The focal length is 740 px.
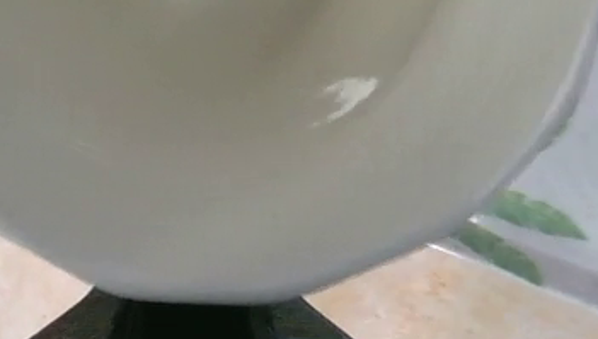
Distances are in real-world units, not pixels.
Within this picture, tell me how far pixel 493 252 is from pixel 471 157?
218 millimetres

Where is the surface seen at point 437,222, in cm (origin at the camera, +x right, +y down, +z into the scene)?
(1.5, 0.6, 8.7)

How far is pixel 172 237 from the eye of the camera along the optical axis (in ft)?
0.286

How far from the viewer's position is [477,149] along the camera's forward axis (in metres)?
0.089

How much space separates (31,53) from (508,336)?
0.257 meters

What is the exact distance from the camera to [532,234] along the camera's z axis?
0.987 ft

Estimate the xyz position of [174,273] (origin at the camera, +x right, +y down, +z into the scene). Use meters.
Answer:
(-0.015, 0.012, 0.085)

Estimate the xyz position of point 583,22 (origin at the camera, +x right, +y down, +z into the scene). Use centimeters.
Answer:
(3.1, -1.6, 8.4)

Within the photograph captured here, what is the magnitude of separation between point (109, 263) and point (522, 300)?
253 mm

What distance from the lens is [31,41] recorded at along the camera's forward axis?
101 mm

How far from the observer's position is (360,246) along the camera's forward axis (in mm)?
86

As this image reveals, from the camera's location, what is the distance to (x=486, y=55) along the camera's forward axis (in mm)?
93

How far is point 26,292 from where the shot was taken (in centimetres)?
40.0

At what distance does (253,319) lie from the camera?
0.103 m

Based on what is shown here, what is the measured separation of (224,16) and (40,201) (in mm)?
49

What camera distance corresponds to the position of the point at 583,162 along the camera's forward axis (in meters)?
0.292
